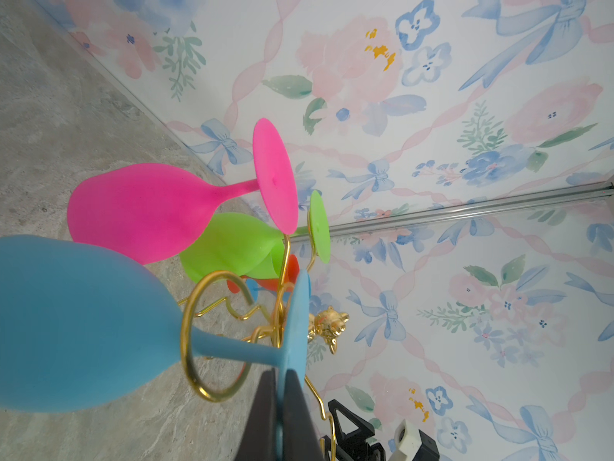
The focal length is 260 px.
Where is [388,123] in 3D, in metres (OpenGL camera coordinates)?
(0.167, 0.208, -0.569)

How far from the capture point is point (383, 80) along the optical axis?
0.48 meters

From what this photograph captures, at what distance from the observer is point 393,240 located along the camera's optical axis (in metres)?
0.93

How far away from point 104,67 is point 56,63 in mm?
79

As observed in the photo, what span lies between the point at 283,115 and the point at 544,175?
0.71m

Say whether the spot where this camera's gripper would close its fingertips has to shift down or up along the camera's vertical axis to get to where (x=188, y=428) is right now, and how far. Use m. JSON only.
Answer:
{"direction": "down", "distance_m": 0.285}

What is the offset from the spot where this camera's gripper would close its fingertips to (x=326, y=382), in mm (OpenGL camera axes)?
(70, -398, -729)

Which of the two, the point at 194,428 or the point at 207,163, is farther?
the point at 207,163

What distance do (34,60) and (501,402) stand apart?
3.575 feet

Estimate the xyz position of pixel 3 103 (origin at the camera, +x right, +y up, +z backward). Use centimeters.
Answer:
(-33.8, 13.3, -25.3)

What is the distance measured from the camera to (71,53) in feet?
1.09

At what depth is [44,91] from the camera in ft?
0.96

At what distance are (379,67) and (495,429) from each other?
0.81m

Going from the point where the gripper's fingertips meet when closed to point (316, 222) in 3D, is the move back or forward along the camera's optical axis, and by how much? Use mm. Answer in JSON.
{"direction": "forward", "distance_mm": 180}

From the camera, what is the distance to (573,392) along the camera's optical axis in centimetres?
66.6

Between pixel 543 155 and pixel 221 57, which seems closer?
pixel 221 57

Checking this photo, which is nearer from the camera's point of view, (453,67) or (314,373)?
(453,67)

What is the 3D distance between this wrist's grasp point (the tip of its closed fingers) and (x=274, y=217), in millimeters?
93

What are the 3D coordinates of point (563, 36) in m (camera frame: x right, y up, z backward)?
(0.383, 0.274, -0.447)

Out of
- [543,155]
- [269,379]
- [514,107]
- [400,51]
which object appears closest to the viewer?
[269,379]

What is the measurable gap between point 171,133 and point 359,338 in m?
0.75

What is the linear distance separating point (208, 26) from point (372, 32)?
0.803 ft

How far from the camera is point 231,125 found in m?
0.53

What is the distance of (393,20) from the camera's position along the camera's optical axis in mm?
398

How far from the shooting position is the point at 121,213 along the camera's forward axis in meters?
0.18

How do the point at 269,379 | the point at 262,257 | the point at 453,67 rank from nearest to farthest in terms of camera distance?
the point at 269,379 < the point at 262,257 < the point at 453,67

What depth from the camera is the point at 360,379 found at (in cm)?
79.7
